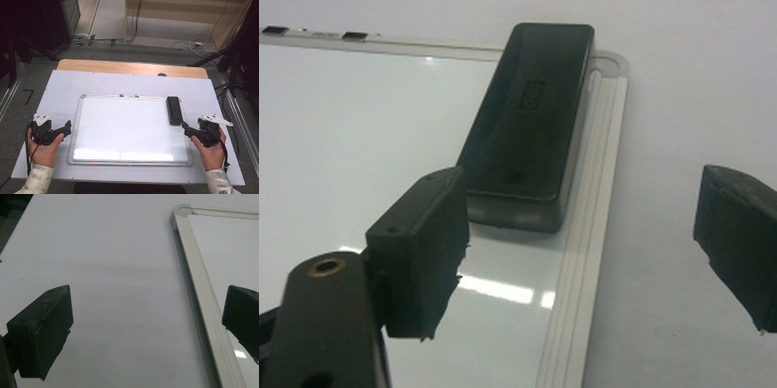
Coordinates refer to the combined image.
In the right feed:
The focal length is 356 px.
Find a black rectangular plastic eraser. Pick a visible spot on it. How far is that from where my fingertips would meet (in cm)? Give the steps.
Where the fingertips would meet: at (584, 213), depth ≈ 11.2 cm
Black rectangular plastic eraser: at (530, 120), depth ≈ 17.3 cm
Ahead = object depth - fingertip depth = 17.3 - 11.2 = 6.1 cm
Right of the fingertips ≈ -2.2 cm
Down from the fingertips ≈ -4.2 cm
Straight-line distance = √(ahead² + right² + down²) = √(6.1² + (-2.2)² + (-4.2)²) = 7.7 cm
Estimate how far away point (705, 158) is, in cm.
20.1
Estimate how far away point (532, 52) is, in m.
0.201
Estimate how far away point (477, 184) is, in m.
0.155
